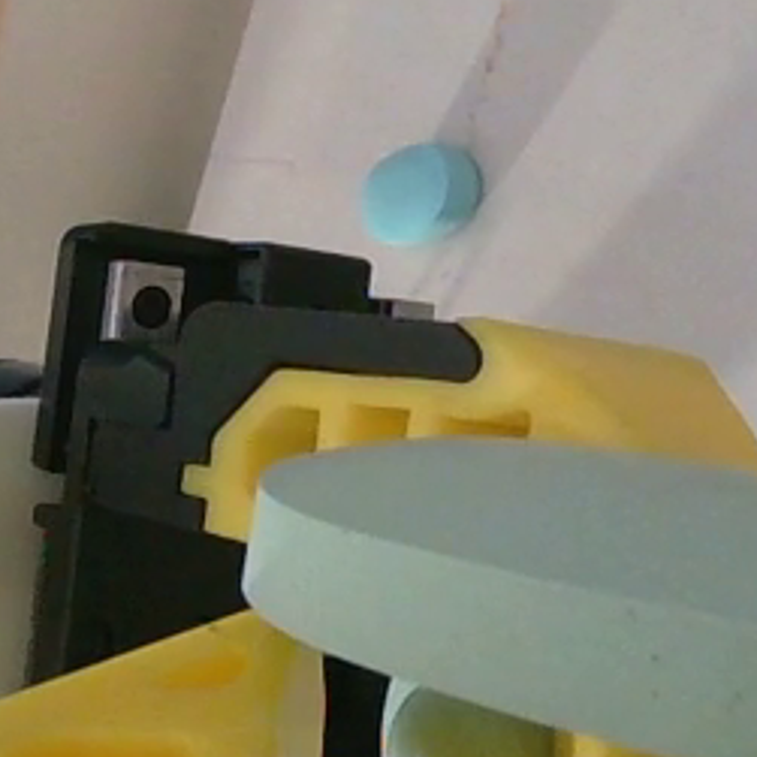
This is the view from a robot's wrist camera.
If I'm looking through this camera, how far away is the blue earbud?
The blue earbud appears at a camera distance of 525 mm.
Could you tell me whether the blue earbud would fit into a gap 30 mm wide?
no
